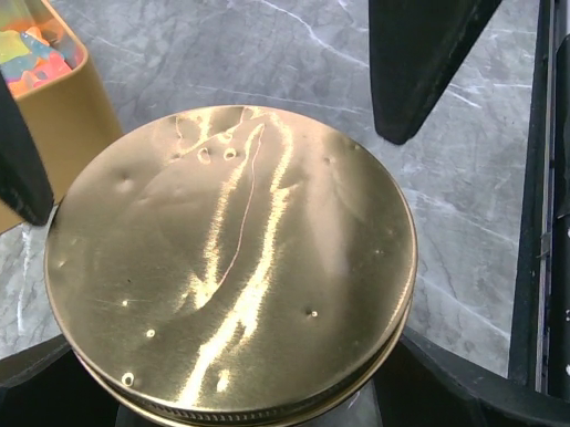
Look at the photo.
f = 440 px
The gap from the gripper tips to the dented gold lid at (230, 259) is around 62 mm.
